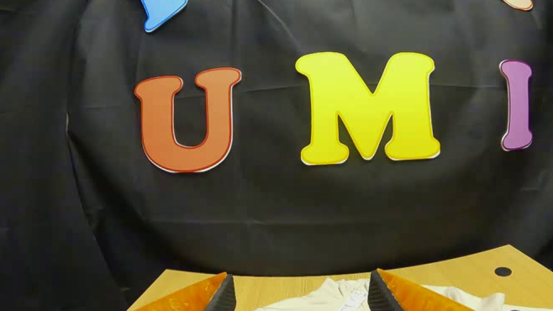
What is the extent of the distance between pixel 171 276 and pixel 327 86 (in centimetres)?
71.3

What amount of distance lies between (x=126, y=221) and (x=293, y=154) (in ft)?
1.814

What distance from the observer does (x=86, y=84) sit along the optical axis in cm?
65.2

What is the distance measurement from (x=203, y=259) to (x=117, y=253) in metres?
0.324

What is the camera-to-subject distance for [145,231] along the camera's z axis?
0.690 m

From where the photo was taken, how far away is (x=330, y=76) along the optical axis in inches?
22.88

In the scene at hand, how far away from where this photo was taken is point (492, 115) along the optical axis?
536mm

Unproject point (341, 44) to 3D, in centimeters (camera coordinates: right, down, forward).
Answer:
(14.9, -30.6, 58.2)

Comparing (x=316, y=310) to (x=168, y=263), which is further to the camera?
(x=168, y=263)

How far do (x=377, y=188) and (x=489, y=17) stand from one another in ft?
2.332

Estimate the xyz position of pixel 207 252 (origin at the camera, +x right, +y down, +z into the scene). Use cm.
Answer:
(-19.2, 29.1, 66.2)

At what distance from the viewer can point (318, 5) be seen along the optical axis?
596mm

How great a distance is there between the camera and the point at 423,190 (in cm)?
56.6

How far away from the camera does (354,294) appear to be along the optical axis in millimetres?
509

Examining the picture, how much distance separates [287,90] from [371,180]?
0.996 feet

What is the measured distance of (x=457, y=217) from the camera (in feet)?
1.851

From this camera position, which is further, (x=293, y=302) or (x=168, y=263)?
(x=168, y=263)

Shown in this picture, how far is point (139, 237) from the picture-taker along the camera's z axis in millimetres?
710

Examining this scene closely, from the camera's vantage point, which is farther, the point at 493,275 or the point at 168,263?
the point at 168,263

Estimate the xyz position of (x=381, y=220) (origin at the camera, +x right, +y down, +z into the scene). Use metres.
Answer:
(0.249, 0.177, 0.588)

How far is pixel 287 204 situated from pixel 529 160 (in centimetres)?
71.6
